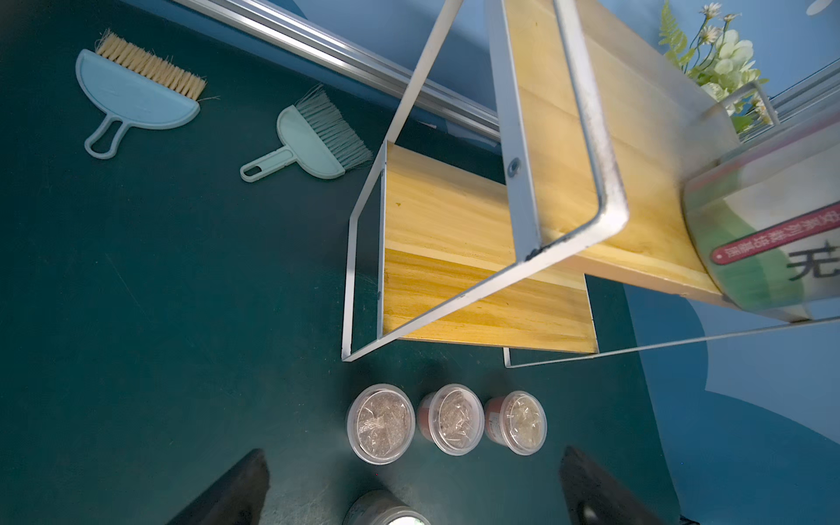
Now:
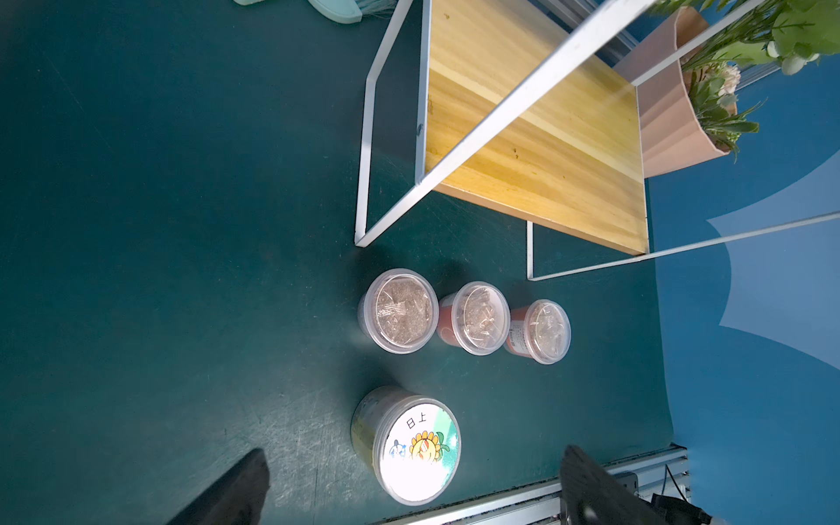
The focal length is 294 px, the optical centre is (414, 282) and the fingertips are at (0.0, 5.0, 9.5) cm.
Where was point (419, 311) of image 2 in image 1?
[397, 422]
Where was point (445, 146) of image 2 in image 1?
[399, 305]
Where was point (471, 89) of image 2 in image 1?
[420, 254]
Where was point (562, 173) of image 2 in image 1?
[505, 300]
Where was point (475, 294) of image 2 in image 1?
[450, 396]
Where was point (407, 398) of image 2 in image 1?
[387, 510]
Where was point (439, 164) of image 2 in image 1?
[390, 334]
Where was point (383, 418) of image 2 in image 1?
out of view
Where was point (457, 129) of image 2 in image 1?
[410, 289]
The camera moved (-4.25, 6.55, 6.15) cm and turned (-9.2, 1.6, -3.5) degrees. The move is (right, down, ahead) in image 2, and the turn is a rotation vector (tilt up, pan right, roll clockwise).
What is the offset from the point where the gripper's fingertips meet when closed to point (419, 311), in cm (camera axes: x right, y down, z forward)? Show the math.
In image 1: (397, 422)
Lens distortion: small, but non-square pixels can throw off triangulation
Estimated depth ≈ 29.5 cm
Right of the camera ≈ 0.5 cm
Down from the camera ≈ 2.7 cm
From the fingertips = (right, down, depth) − fingertips = (0.5, 2.7, 29.5) − (0.0, 5.0, 9.5) = (0.5, -2.3, 20.0) cm
Between the fingers? no
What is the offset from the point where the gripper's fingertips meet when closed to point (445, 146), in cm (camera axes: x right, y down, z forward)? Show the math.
In image 1: (399, 305)
Lens distortion: small, but non-square pixels can throw off triangulation
Estimated depth ≈ 20.7 cm
Right of the camera ≈ 2.2 cm
Down from the camera ≈ -9.0 cm
From the fingertips = (right, down, depth) − fingertips = (2.2, -9.0, 20.7) − (0.0, 5.0, 9.5) = (2.2, -14.0, 11.2) cm
Between the fingers? no
